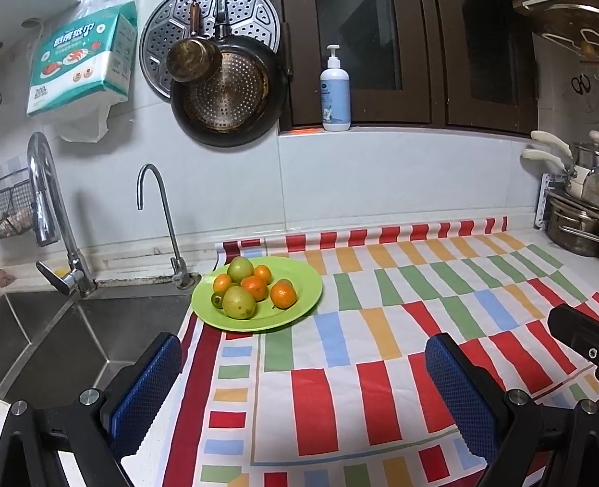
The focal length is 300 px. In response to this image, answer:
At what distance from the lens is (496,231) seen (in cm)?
65.3

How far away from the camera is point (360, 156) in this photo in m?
0.593

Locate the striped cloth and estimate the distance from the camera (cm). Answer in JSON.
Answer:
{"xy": [403, 347], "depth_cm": 35.5}

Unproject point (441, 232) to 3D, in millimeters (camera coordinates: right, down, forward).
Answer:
(337, -27, 646)

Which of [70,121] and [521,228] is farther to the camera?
[521,228]

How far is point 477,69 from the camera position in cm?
57.3

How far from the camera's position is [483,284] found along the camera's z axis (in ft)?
1.516

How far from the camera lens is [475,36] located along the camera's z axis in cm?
53.3

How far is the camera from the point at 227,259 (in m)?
0.637

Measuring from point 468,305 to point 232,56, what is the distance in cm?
59.2

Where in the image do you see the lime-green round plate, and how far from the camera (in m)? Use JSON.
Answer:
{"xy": [302, 304], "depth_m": 0.440}

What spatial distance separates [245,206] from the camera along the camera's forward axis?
623mm

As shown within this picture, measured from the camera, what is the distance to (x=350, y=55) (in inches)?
22.52

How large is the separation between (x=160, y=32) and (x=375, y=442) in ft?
2.482

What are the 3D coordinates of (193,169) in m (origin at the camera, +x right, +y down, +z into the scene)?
(-0.222, -0.156, 0.581)

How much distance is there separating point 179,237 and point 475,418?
663mm

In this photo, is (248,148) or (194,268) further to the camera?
(194,268)

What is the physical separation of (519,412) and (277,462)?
251 mm
